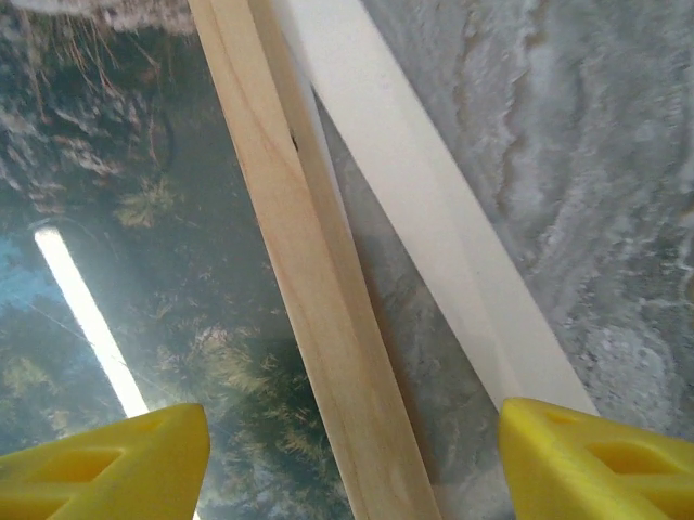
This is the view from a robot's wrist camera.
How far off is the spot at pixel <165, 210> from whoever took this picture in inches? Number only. 5
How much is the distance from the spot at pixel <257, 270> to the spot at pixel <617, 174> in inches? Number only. 4
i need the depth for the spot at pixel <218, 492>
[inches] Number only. 5
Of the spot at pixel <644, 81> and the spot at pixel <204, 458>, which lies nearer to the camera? spot at pixel <204, 458>
